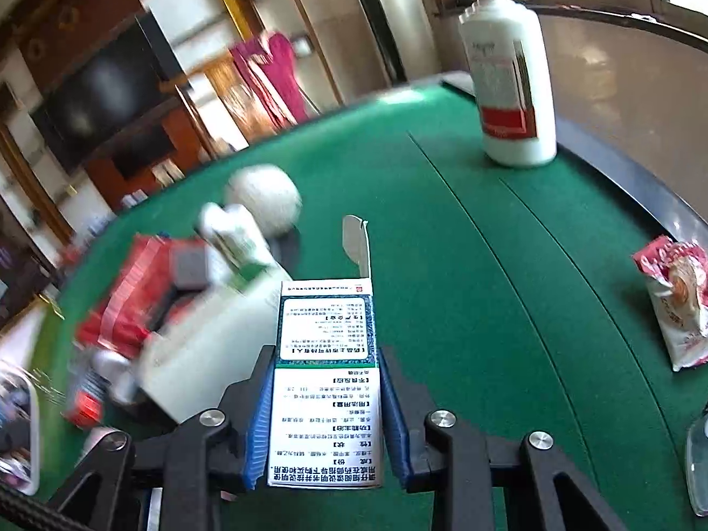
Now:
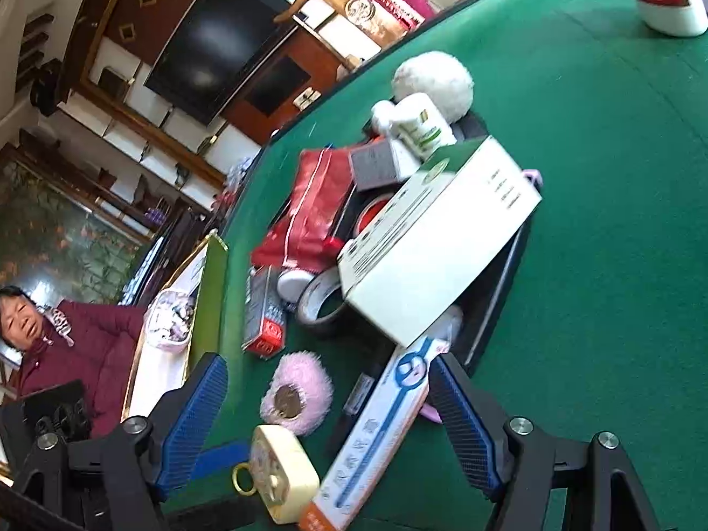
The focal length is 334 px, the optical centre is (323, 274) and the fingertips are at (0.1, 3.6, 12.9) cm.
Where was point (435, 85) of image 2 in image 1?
[260, 198]
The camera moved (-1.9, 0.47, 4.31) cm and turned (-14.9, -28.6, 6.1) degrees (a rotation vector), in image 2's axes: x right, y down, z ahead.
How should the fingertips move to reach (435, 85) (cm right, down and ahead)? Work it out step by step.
In image 1: (260, 198)
Lens distortion: too large to triangulate
Estimated depth ≈ 20.8 cm
Right of the camera ≈ 8.3 cm
Down from the camera ≈ -14.0 cm
Offset = (right, down, depth) − fingertips = (8.3, -14.0, 20.8) − (0.1, 3.6, 12.9) = (8.2, -17.6, 7.9) cm
Between the fingers? no
